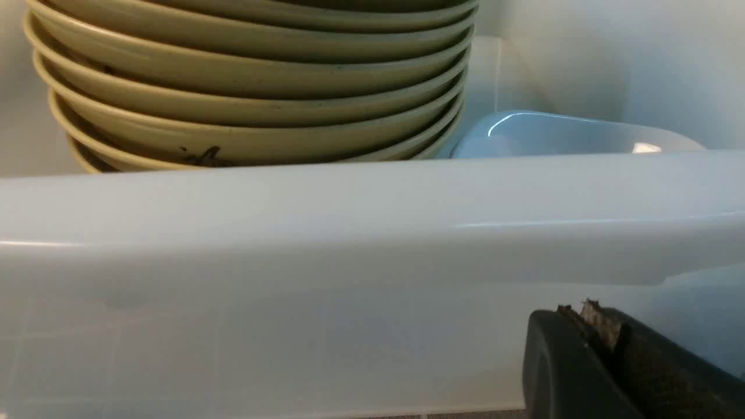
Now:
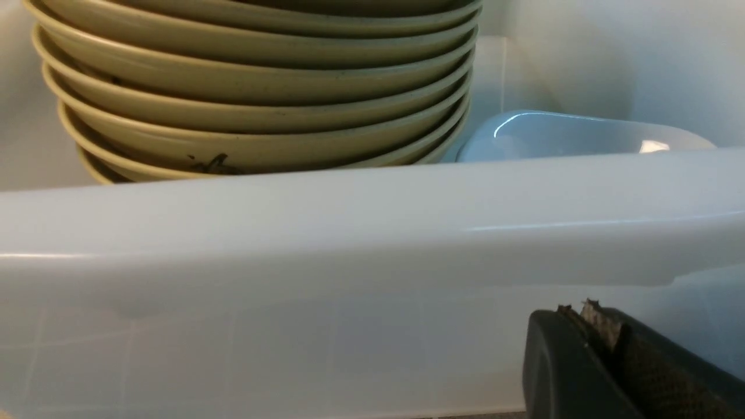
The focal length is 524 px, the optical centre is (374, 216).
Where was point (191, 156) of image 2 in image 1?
[183, 148]
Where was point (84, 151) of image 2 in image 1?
[74, 140]
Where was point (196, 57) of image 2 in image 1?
[191, 48]
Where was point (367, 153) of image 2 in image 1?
[361, 149]
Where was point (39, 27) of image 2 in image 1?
[31, 14]
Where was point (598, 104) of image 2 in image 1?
[590, 106]
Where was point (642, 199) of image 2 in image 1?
[637, 199]
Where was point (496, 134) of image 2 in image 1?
[490, 133]
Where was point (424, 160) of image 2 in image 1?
[419, 157]
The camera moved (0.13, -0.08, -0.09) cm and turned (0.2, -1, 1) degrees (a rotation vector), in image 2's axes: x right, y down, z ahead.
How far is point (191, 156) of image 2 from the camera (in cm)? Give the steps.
Same point in image 1: (183, 148)
Lens distortion: small
Corrected for the turn = (183, 148) rotated by (-0.2, 1, -1) degrees = (192, 154)
Shift in y = 154 - 156 = -2 px, too small to triangulate
Estimated depth ≈ 21.9 cm
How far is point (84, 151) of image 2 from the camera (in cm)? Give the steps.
Same point in image 1: (74, 140)
Lens distortion: small
Corrected for the turn = (74, 140) rotated by (-0.2, 1, -1) degrees = (85, 148)
Shift in y = 148 - 151 = -3 px, too small to triangulate
Estimated depth ≈ 24.9 cm
